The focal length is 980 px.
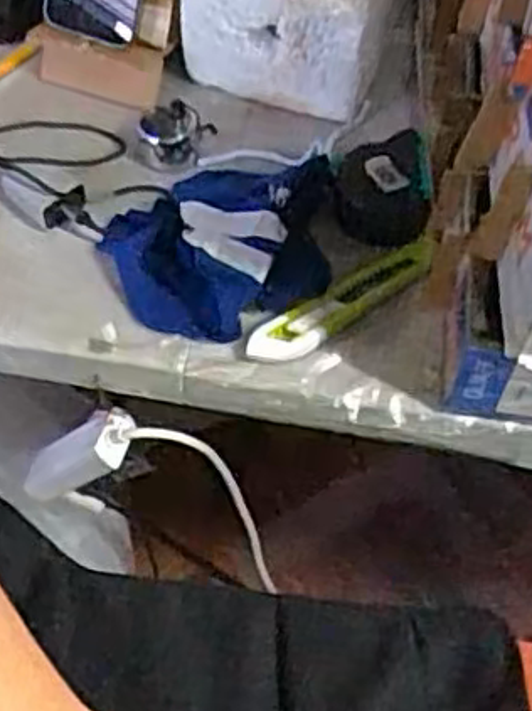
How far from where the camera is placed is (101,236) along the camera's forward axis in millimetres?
687

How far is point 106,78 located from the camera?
0.750 meters

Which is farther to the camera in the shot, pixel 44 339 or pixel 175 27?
pixel 175 27

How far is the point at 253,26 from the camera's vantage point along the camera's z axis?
71.4 centimetres

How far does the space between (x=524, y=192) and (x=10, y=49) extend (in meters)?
0.470

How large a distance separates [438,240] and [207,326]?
0.552 ft

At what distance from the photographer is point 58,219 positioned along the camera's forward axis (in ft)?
2.268

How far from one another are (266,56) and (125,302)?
22.5 centimetres

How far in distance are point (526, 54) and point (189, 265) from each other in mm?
250

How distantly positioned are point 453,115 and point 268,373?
0.746ft

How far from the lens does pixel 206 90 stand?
787 millimetres

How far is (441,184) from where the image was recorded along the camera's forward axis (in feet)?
2.147

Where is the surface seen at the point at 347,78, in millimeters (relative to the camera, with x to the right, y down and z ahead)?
(61, -209, 731)

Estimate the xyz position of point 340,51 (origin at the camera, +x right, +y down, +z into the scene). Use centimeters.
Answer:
(5.5, -22.3, 71.1)

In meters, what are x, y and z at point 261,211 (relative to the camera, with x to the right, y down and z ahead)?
(-0.003, -0.095, 0.642)

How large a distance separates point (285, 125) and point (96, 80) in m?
0.155

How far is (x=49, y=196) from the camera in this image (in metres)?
0.689

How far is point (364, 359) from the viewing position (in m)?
0.644

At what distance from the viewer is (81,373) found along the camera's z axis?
0.653 m

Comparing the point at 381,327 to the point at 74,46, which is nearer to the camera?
the point at 381,327

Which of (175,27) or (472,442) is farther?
(175,27)
